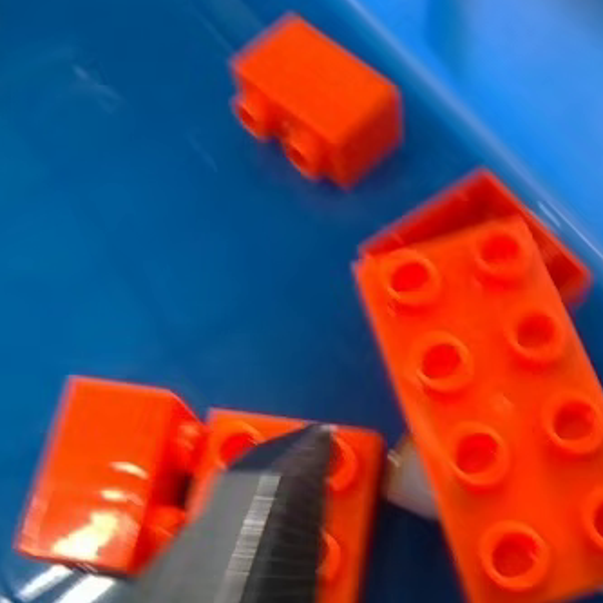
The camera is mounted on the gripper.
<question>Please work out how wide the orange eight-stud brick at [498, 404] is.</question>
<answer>1.2 in</answer>
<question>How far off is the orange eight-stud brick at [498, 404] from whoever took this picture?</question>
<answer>4.3 in</answer>
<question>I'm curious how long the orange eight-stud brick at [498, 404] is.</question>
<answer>2.4 in</answer>
